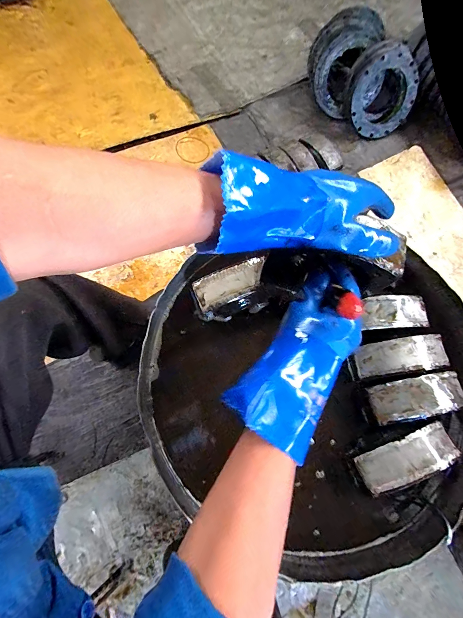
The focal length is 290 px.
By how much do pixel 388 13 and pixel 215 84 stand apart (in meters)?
0.82

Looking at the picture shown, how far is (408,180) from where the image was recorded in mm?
1050

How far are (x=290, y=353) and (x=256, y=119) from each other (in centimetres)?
115.5

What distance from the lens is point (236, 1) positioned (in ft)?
4.05

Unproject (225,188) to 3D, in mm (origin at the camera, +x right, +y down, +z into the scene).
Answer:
(-5, -97, 235)

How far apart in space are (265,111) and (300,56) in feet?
1.11

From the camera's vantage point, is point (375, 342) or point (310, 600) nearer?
point (375, 342)

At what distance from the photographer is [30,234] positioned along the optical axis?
19.2 cm

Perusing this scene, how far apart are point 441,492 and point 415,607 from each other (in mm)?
525

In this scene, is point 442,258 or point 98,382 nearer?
point 98,382

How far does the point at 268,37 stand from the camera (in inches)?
48.15

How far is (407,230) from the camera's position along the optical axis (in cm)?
102.2

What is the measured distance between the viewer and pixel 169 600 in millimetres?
223

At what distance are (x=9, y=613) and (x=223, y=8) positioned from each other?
71.72 inches

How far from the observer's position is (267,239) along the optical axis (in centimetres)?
29.8

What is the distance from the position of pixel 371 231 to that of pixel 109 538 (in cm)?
87.9

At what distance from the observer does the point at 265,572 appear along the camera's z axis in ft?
0.77

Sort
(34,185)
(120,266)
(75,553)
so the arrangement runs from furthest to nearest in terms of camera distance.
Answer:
(120,266), (75,553), (34,185)

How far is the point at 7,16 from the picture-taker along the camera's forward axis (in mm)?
1145

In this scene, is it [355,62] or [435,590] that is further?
[355,62]

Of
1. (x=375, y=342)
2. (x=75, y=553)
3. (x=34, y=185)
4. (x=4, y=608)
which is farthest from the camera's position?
(x=75, y=553)

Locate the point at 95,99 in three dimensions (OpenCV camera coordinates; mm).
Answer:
(-550, -844, 1174)

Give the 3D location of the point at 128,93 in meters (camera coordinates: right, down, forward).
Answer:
(-0.408, -0.851, 1.149)
